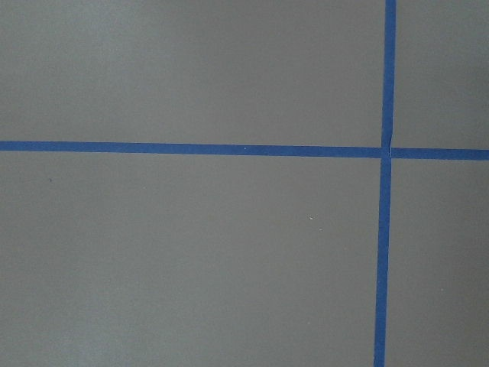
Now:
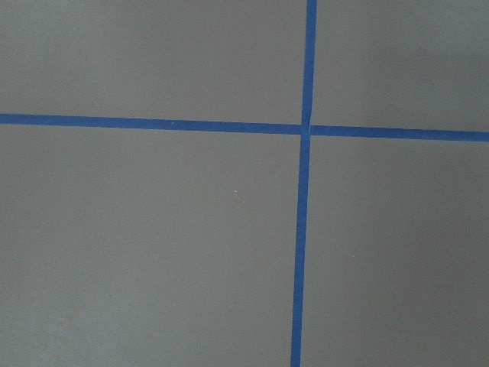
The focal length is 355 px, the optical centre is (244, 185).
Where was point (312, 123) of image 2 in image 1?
[393, 146]
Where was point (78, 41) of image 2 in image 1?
[151, 68]
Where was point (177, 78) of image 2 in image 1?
[251, 102]
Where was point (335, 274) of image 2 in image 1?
[420, 307]
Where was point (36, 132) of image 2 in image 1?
[108, 158]
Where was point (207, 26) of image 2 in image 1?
[281, 49]
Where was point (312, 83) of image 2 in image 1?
[392, 104]
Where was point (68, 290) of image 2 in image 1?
[137, 320]
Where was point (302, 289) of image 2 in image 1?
[384, 324]
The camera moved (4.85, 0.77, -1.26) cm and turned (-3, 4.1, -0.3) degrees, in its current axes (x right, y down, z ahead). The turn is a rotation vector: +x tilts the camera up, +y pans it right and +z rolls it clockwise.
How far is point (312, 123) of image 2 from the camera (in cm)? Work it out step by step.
Same point in image 1: (393, 146)
Lens distortion: small
Without the rotation = (393, 146) rotated by (3, -4.1, 0.3) degrees = (365, 129)
Shift in x = 365 - 312 = 53 px
Pixels from centre = 365 - 244 = 121 px
Depth = (focal length * move right - pixels from centre * move ahead) / shift = (355 * 4.85 - 121 * (-1.26)) / 53 = (1721.75 - (-152.46)) / 53 = 1874.21 / 53 = 35.4 cm
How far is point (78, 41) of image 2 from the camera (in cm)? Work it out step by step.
Same point in image 1: (151, 68)
Lens distortion: small
Without the rotation = (151, 68) rotated by (3, -4.1, 0.3) degrees = (122, 44)
Shift in x = 122 - 78 = 44 px
Pixels from centre = 122 - 244 = -122 px
Depth = (focal length * move right - pixels from centre * move ahead) / shift = (355 * 4.85 - (-122) * (-1.26)) / 44 = (1721.75 - 153.72) / 44 = 1568.03 / 44 = 35.6 cm
